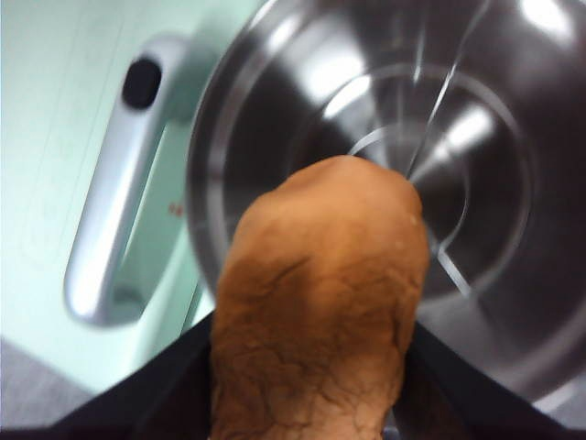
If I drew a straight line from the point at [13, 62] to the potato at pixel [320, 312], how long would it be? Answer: Looks like 9.7 inches.
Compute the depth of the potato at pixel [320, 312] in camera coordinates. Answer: That's 3.3 inches.
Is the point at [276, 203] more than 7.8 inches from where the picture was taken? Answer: No
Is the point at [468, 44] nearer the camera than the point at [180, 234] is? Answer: Yes
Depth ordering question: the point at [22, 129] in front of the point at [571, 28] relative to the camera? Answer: No
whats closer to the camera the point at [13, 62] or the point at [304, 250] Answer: The nearer one is the point at [304, 250].
